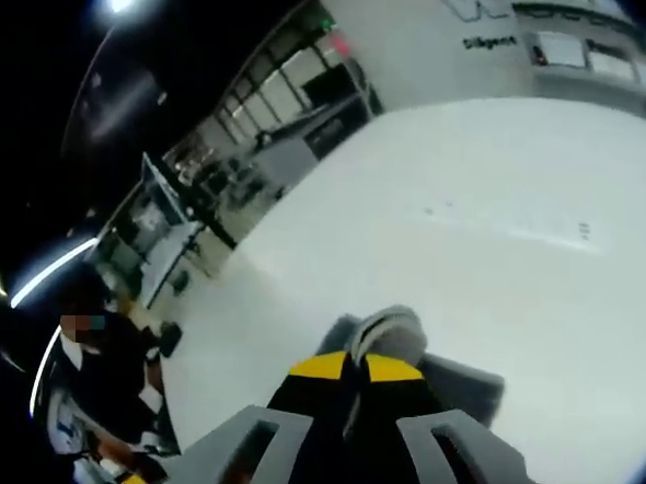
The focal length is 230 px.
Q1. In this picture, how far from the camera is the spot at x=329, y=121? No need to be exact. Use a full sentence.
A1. The spot at x=329, y=121 has a depth from the camera of 208 cm.

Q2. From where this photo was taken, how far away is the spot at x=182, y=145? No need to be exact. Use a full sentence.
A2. Measured from the camera, the spot at x=182, y=145 is 441 cm away.

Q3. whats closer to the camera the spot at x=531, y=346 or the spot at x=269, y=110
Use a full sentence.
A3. Between the spot at x=531, y=346 and the spot at x=269, y=110, the one closer to the camera is the spot at x=531, y=346.

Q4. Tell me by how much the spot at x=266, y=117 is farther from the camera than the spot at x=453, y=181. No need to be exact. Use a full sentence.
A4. Subtracting the depth of the spot at x=453, y=181 from that of the spot at x=266, y=117 gives 430 cm.

